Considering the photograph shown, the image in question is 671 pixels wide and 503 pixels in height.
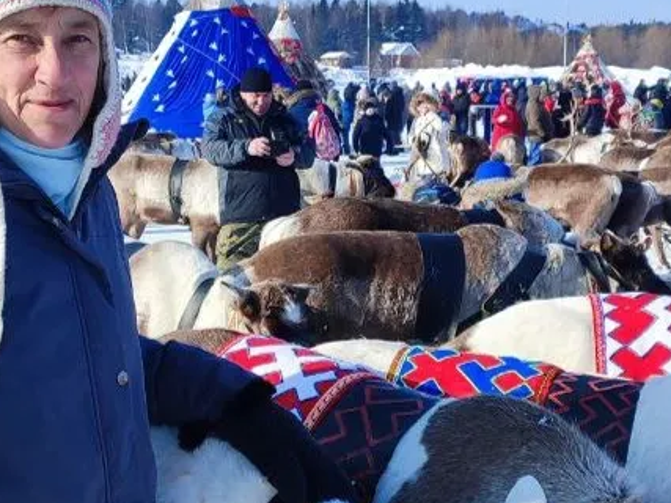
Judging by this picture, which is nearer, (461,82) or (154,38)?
(461,82)

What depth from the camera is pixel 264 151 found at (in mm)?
7459

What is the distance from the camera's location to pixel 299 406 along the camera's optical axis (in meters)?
3.08

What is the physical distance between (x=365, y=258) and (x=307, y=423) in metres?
2.82

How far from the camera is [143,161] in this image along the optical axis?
38.6 ft

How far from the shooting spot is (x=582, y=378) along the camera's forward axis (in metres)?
3.35

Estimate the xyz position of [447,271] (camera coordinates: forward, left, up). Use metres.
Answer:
(5.87, -0.58, -0.10)

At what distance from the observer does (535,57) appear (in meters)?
76.5

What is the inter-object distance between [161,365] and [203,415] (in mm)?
130

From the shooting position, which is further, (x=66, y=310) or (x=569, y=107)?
(x=569, y=107)

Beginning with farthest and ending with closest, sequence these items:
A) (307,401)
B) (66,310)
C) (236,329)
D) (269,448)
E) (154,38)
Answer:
(154,38), (236,329), (307,401), (269,448), (66,310)

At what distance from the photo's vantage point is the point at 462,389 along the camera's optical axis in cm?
341

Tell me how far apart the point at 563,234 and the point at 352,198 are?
4.89ft

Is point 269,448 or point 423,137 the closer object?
point 269,448

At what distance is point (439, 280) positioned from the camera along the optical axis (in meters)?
5.82

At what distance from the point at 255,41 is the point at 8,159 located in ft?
50.6

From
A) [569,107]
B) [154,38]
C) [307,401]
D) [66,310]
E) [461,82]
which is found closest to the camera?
[66,310]

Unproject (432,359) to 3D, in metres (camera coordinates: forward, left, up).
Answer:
(3.59, -0.31, -0.35)

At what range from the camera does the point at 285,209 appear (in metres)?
7.82

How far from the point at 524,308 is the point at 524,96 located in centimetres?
2677

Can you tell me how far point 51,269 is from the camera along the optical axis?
1.63m

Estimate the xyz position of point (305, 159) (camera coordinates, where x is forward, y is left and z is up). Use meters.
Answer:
(8.24, 0.22, 0.67)

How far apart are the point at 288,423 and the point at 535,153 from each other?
14388 millimetres
